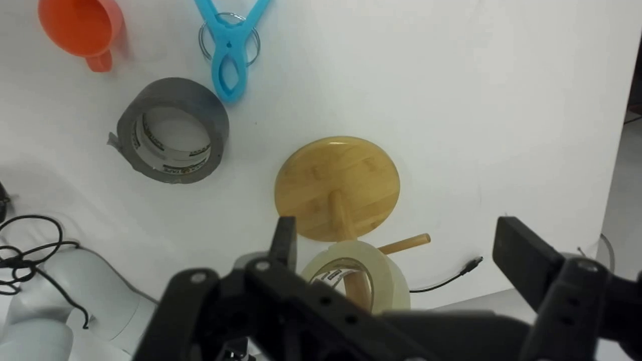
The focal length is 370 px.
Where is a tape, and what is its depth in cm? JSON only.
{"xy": [174, 96], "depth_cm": 35.3}
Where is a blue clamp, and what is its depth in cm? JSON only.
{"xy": [230, 34], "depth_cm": 34.2}
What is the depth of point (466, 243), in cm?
56.8
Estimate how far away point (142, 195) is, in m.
0.465
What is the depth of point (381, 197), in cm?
47.9
